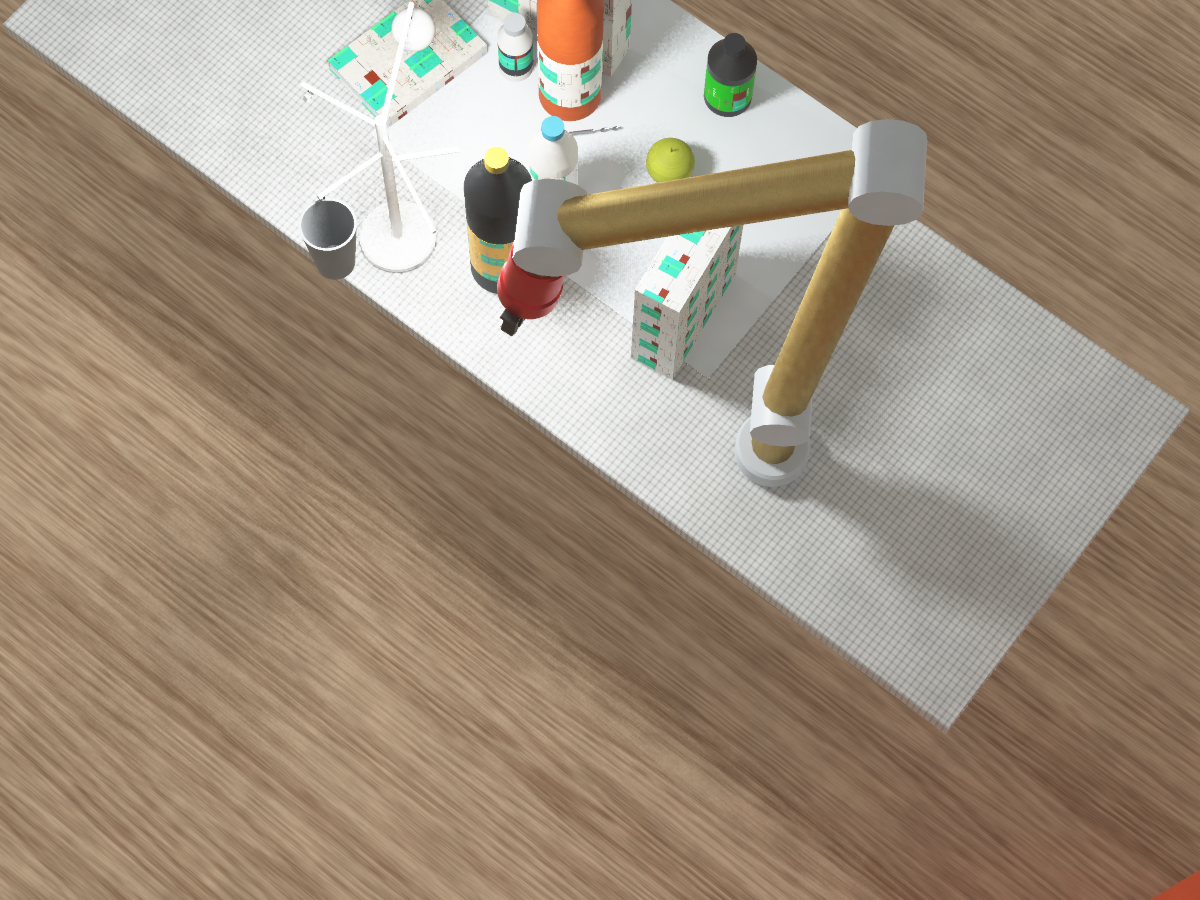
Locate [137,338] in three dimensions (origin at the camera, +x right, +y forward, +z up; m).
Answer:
(-0.759, 3.929, 0.183)

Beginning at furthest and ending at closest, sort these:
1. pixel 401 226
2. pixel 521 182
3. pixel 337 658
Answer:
pixel 337 658 → pixel 401 226 → pixel 521 182

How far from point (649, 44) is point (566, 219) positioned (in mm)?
895

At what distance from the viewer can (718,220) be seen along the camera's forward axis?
247.0cm

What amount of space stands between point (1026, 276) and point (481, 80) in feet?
3.645

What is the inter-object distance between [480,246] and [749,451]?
0.440 meters

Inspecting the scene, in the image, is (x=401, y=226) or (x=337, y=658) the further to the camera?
(x=337, y=658)

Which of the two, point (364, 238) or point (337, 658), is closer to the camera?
point (364, 238)

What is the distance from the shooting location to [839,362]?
3.203 m

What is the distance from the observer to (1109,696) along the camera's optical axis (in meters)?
3.736

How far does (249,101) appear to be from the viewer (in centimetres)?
333.1

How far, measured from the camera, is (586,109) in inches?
130.19

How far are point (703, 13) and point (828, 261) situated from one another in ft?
5.543

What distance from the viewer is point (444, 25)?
131.82 inches

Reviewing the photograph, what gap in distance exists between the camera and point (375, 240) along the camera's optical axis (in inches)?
127.67

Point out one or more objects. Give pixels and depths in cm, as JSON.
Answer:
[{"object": "box", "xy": [681, 295], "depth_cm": 299.2}, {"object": "book", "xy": [416, 69], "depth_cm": 332.3}]

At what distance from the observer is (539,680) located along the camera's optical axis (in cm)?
373.3

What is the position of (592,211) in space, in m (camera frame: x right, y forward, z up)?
(-0.008, 2.529, 0.252)
